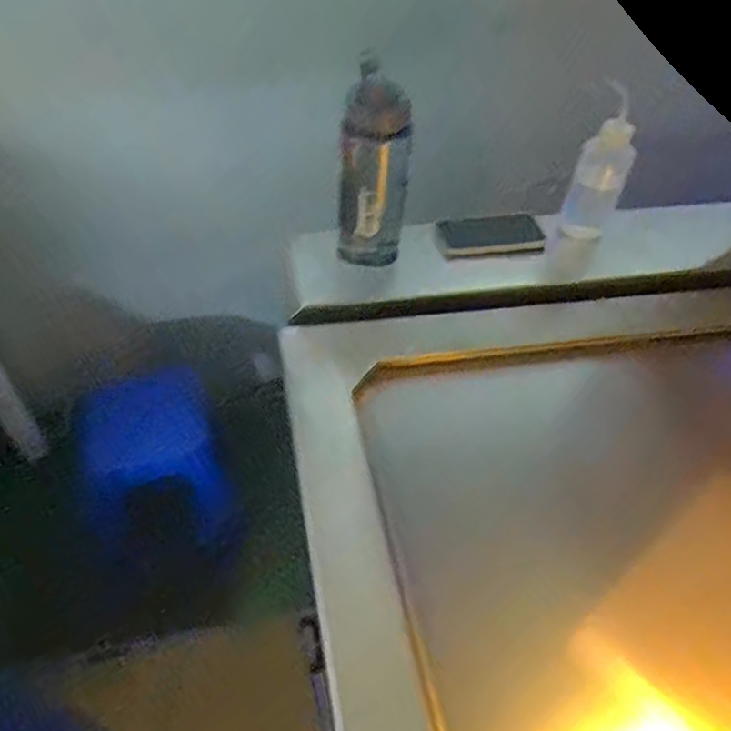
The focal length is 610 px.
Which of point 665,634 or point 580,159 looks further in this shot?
point 665,634

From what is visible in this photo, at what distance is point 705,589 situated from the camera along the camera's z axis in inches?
37.93

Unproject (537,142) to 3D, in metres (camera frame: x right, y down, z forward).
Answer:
(0.240, -0.311, 0.845)

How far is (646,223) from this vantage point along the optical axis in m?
1.091

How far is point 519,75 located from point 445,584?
823mm

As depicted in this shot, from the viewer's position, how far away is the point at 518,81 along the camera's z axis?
78.1 cm

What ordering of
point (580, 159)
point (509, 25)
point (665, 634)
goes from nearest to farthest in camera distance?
point (509, 25) → point (580, 159) → point (665, 634)

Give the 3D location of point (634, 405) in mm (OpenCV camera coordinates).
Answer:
(443, 67, 1000)

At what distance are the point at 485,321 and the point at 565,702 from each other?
25.35 inches

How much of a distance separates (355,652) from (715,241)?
3.221 ft

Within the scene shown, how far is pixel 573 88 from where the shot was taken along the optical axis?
0.808m

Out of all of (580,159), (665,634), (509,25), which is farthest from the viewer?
(665,634)

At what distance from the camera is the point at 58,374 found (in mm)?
1643

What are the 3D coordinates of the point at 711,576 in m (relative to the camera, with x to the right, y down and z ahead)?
(0.548, 0.335, 0.962)

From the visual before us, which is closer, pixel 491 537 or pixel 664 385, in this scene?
pixel 664 385

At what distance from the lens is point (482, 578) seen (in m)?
1.078

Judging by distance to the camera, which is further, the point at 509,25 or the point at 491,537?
the point at 491,537

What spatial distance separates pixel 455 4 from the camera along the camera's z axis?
0.681 meters

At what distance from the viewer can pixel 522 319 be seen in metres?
0.907

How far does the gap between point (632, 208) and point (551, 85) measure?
0.372 meters

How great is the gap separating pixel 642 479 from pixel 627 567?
15.0cm

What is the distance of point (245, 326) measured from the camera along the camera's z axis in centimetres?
160.0

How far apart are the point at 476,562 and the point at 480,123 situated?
0.729 metres
